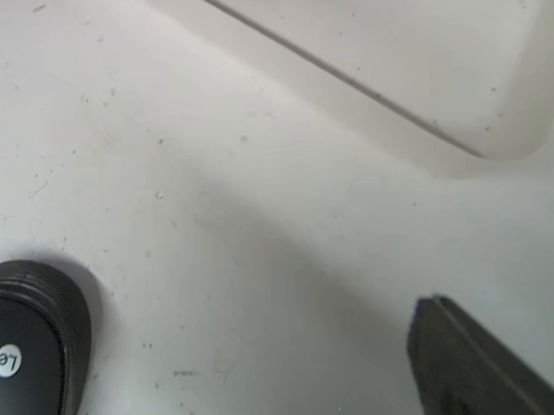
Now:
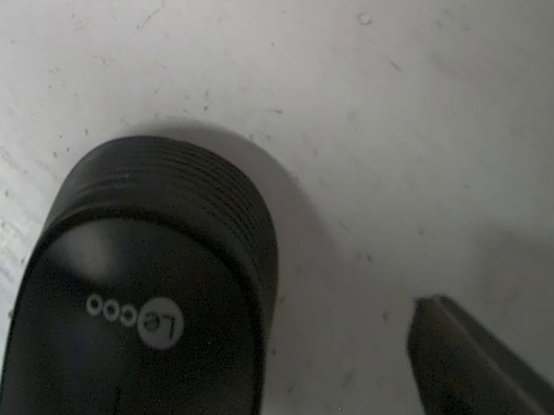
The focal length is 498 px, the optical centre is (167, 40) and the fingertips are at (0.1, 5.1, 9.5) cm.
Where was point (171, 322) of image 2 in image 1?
[13, 359]
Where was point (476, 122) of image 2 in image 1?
[215, 258]
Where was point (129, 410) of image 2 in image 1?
out of view
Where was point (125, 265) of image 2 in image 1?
out of view
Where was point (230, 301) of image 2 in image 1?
[49, 347]
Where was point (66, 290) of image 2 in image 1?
out of view
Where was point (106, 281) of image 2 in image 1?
out of view
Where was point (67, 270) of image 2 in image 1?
out of view
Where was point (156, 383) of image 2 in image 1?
[0, 398]
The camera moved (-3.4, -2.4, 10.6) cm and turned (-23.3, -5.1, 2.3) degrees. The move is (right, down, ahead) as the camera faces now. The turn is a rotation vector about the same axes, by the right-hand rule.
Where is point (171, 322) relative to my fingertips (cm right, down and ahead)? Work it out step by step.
Match in image 1: (13, 359)
Lens distortion: small
Without the rotation = (13, 359) rotated by (23.3, 5.1, -2.3) degrees = (87, 122)
Disparity in y = 122 - 322 = -200 px
Pixels from centre = 122 - 40 = 82 px
Depth = (focal length * move down - pixels from centre * move ahead) / disparity = (498 * (-2.4) - 82 * 10.6) / (-200) = (-1195.2 - 869.2) / (-200) = -2064.4 / (-200) = 10.3 cm
Right of the camera: about 0.1 cm
Down from the camera: about 5.5 cm
From the fingertips = (right, down, depth) - fingertips = (0.1, 5.5, 10.3) - (0.1, 5.1, 9.5) = (0.0, 0.4, 0.8) cm
If I closed now, would that point be between the fingertips? maybe
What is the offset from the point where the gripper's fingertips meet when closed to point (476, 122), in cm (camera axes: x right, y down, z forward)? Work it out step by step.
Match in image 1: (215, 258)
Lens distortion: small
Without the rotation = (215, 258) rotated by (23.3, 5.1, -2.3) degrees = (259, 41)
Disparity in x = 259 - 476 = -217 px
Pixels from centre = 259 - 167 = 92 px
Depth = (focal length * move right - pixels from centre * move ahead) / disparity = (498 * (-3.4) - 92 * 10.6) / (-217) = (-1693.2 - 975.2) / (-217) = -2668.4 / (-217) = 12.3 cm
Right of the camera = (x - centre x) * depth / focal length = (476 - 167) * 12.3 / 498 = 7.6 cm
Down from the camera = (y - centre y) * depth / focal length = (122 - 40) * 12.3 / 498 = 2.0 cm
From the fingertips = (right, down, depth) - fingertips = (7.6, 2.0, 12.3) - (0.1, 5.1, 9.5) = (7.5, -3.1, 2.8) cm
If I closed now, would that point be between the fingertips? no
